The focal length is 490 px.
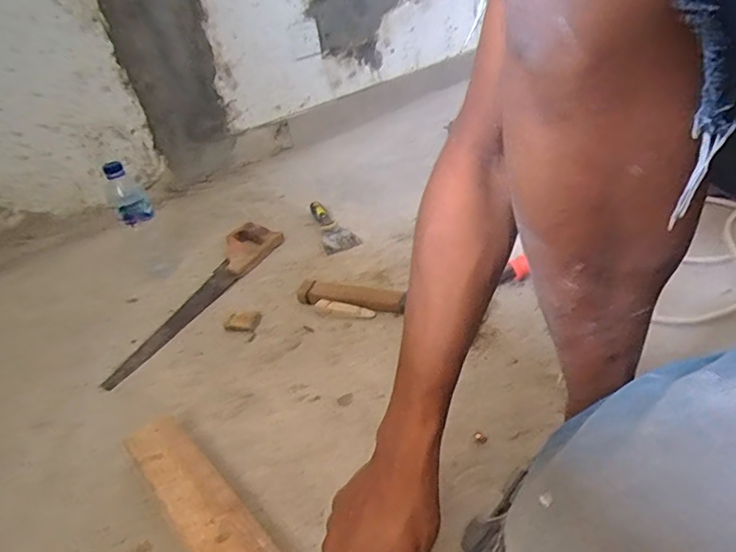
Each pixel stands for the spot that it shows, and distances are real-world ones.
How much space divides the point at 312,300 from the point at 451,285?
1.493 ft

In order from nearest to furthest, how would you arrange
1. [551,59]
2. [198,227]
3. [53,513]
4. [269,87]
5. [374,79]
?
1. [551,59]
2. [53,513]
3. [198,227]
4. [269,87]
5. [374,79]

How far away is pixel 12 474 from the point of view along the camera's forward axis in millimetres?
590

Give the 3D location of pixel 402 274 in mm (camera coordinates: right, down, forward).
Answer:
(59, -2, 834)

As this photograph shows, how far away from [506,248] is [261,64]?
3.683 feet

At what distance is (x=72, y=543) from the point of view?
0.505 m

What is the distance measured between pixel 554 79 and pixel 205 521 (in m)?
0.478

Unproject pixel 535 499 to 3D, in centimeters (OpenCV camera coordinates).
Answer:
(9.3, 12.5, 27.4)

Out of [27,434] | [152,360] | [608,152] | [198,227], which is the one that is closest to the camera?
[608,152]

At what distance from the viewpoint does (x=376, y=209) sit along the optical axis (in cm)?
108.4

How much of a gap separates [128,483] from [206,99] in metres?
0.997

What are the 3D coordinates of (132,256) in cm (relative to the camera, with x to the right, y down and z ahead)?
(-48.4, -4.0, 100.2)

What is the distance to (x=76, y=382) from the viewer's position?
0.719m

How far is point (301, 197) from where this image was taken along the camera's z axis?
1194 millimetres

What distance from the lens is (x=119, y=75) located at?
108.4 cm

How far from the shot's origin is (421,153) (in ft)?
4.709

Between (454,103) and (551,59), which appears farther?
(454,103)

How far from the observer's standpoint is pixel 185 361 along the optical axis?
2.381 feet

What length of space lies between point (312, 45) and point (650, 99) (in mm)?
1328

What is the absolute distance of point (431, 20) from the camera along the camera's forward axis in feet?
5.273

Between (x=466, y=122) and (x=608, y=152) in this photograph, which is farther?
(x=466, y=122)

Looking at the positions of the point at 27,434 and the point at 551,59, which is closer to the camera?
the point at 551,59

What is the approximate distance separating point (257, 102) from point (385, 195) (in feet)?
1.547
